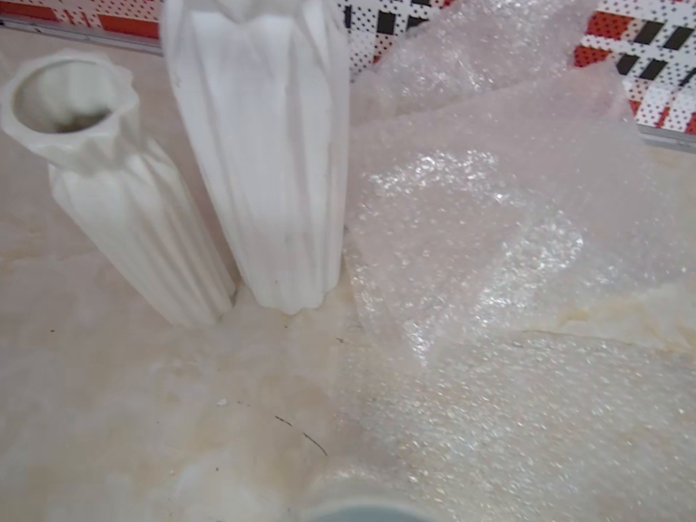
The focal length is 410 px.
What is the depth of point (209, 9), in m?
0.135
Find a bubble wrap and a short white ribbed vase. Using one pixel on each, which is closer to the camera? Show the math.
Bubble wrap: pixel (513, 213), depth ≈ 29.8 cm
Short white ribbed vase: pixel (68, 98), depth ≈ 17.8 cm
Compare the depths: 17.8 < 29.8
Answer: short white ribbed vase
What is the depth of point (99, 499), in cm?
27.2
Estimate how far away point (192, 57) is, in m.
0.149
